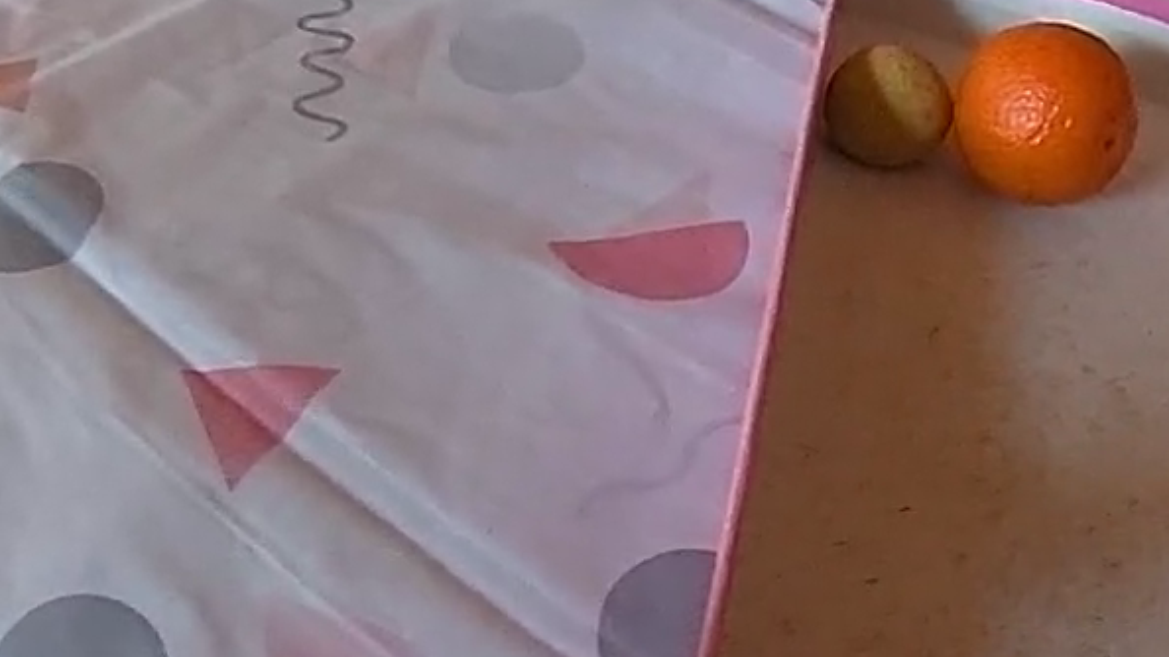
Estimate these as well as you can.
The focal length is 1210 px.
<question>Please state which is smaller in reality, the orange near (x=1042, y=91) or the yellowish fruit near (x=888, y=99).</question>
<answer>yellowish fruit</answer>
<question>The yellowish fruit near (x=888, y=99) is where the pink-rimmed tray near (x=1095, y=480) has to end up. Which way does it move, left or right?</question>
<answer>left</answer>
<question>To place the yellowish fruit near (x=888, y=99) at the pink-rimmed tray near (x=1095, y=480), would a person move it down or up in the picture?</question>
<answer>down</answer>
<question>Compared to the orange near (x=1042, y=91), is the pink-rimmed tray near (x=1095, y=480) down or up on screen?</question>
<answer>down</answer>
